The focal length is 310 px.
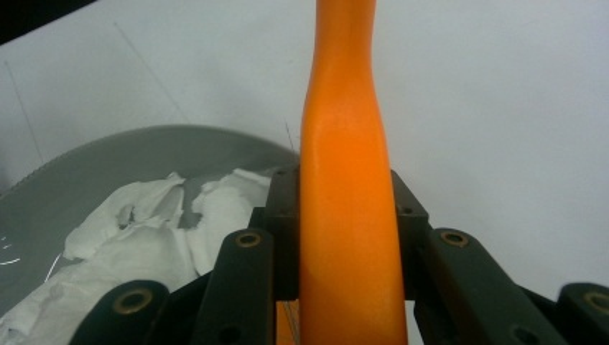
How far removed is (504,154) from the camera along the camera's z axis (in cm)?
16.7

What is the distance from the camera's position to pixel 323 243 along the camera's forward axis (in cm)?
7.3

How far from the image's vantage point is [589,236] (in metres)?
0.142

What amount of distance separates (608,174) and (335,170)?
16.1 cm

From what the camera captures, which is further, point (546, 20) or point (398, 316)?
point (546, 20)

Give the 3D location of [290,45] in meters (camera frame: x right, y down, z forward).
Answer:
(-0.010, -0.094, 0.230)

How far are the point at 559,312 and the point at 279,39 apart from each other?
0.745 ft

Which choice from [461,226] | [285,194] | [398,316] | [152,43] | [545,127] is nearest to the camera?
[398,316]

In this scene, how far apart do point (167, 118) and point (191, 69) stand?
0.149 feet

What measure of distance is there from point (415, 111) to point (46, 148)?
0.244 m

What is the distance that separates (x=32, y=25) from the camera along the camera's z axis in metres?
0.288

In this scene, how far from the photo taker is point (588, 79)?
0.603 ft

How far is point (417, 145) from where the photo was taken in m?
0.176

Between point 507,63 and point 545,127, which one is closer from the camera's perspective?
point 545,127

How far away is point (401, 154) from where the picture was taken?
0.175m

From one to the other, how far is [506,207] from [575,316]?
11.1 cm

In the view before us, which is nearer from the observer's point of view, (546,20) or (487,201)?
(487,201)

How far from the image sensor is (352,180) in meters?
0.079

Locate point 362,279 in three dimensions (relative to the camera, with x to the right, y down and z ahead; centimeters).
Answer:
(1.3, 2.4, 6.8)

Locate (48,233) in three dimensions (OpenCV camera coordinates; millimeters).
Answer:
(-143, 34, 173)

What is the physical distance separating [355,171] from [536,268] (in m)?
0.117

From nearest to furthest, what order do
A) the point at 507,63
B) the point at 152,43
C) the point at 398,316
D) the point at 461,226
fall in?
the point at 398,316
the point at 461,226
the point at 507,63
the point at 152,43

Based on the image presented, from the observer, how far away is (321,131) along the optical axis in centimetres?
8.6
